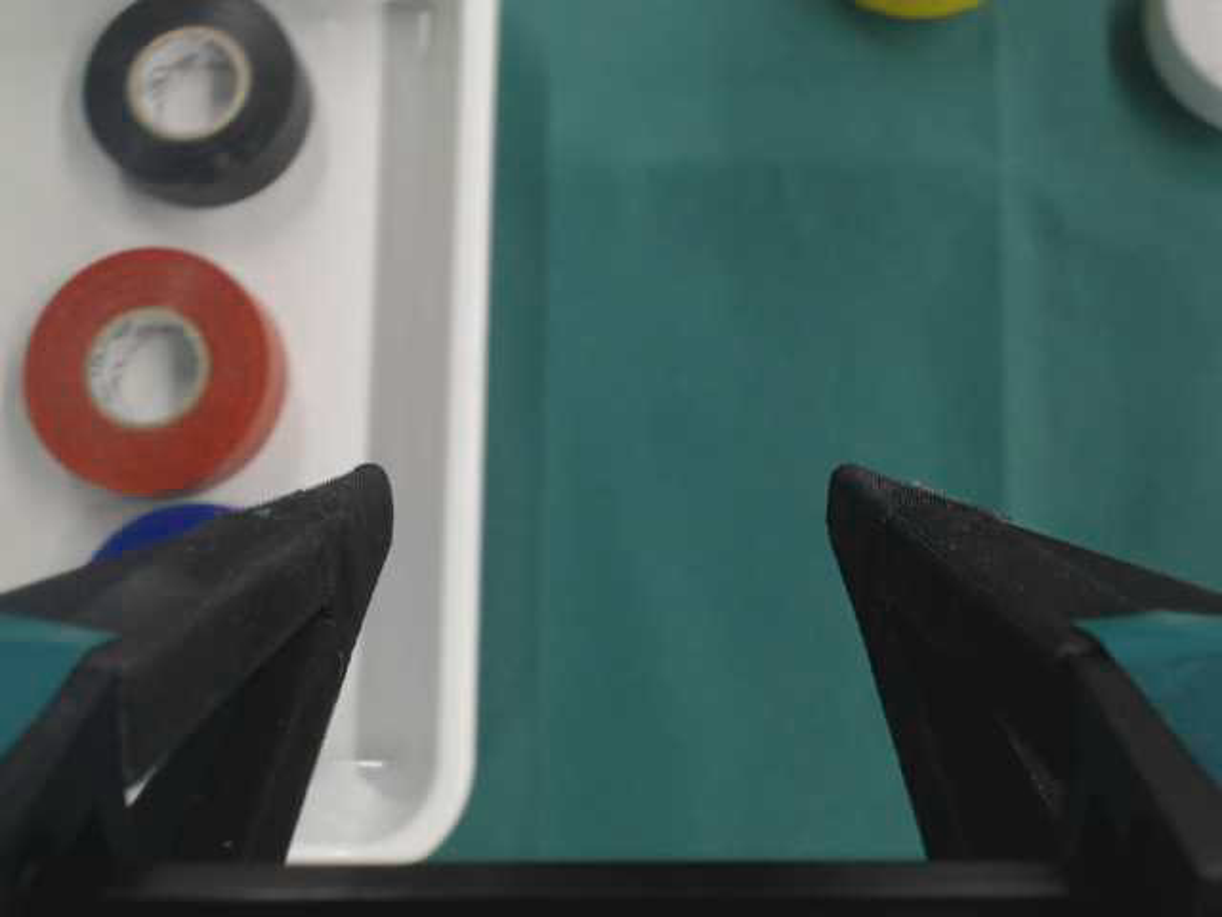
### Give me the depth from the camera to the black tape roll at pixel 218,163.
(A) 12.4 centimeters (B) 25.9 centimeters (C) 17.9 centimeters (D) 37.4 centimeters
(D) 37.4 centimeters

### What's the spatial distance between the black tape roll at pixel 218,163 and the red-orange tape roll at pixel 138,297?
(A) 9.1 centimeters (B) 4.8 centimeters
(B) 4.8 centimeters

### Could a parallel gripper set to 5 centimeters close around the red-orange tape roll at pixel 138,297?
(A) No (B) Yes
(A) No

